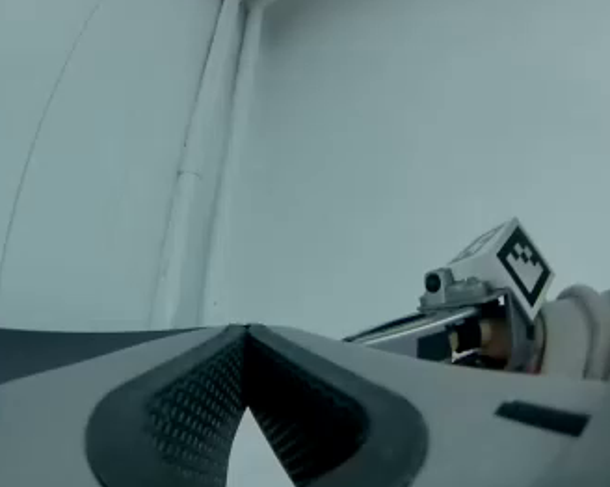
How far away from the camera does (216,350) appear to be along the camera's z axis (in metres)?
0.097

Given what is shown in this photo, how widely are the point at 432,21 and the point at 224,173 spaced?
1223 millimetres

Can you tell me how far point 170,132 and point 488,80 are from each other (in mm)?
1292

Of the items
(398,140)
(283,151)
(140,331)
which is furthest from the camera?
(283,151)

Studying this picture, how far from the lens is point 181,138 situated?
98.0 centimetres

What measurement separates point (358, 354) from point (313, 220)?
103.3 centimetres

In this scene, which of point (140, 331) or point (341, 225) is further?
point (341, 225)

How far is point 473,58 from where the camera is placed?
0.975 meters

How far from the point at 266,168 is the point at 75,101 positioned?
81.7cm

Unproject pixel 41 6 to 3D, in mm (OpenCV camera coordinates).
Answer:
(-775, -700, 422)

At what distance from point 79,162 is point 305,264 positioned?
865 mm

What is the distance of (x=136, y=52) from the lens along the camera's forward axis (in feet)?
2.476

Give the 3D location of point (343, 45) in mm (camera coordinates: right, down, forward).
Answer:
(226, -965, 1194)

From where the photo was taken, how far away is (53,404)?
0.152 ft

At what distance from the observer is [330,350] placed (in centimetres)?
9.4

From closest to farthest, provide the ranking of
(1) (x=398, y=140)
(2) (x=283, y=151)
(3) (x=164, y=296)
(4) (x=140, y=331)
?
(4) (x=140, y=331)
(3) (x=164, y=296)
(1) (x=398, y=140)
(2) (x=283, y=151)

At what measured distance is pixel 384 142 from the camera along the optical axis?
1.067 meters

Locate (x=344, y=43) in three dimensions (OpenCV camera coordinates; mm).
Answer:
(237, -976, 1194)

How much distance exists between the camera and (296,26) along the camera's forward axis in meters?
1.314

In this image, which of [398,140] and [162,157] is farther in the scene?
[398,140]

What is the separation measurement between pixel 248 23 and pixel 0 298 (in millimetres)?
1697

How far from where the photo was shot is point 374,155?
1.072 metres
